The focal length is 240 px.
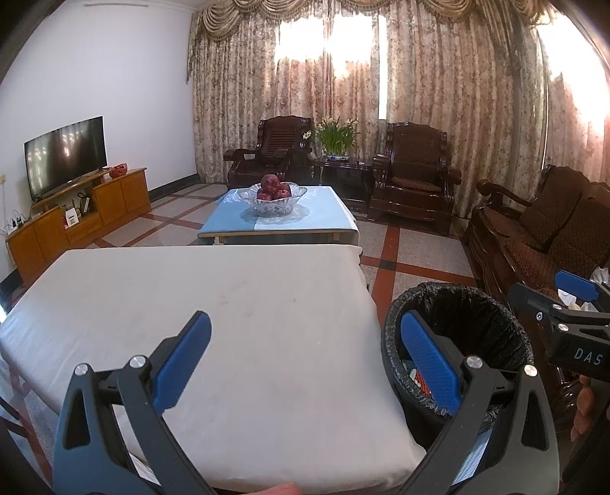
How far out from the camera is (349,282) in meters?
0.541

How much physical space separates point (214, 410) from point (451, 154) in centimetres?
294.1

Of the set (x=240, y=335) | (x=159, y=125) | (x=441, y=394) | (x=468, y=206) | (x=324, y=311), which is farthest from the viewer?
(x=159, y=125)

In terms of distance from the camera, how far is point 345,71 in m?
2.196

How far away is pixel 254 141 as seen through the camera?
3088 millimetres

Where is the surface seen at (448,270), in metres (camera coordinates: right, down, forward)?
(0.997, 0.143, 1.439)

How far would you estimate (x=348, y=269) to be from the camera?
59.1 centimetres

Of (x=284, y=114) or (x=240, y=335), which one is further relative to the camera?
(x=284, y=114)

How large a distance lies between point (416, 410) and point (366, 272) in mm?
1202

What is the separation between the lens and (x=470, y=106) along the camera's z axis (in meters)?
1.816

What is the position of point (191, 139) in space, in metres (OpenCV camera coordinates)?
(-2.000, -1.913, 3.401)

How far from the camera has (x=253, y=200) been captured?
836 mm

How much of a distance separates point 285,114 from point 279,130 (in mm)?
270

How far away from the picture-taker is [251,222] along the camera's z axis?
85.5cm

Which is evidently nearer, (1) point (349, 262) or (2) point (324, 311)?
(2) point (324, 311)

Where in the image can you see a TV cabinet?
(76,213)

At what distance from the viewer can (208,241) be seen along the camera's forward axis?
80.6cm

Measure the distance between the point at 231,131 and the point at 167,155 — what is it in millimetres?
1097
